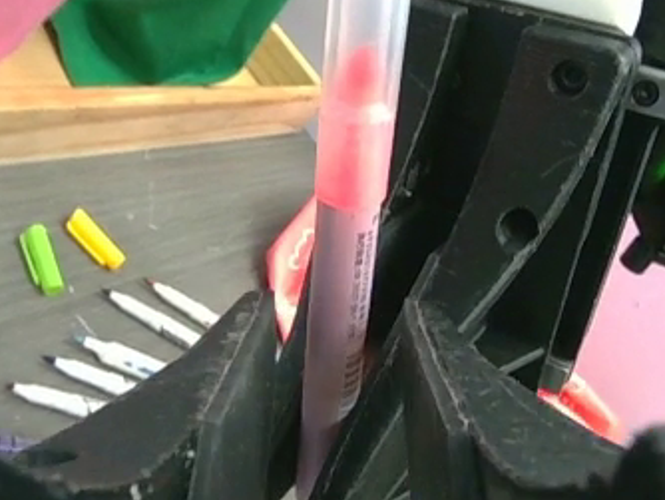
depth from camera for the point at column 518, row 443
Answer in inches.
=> Around 3.1in.
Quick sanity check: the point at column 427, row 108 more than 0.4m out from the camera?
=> Nope.
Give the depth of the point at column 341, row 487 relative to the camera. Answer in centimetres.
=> Around 15.1cm.
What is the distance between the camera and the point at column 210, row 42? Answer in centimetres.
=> Around 57.2cm.
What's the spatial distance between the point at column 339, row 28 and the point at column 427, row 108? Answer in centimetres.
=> Around 5.6cm.
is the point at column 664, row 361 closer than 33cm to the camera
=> Nope.
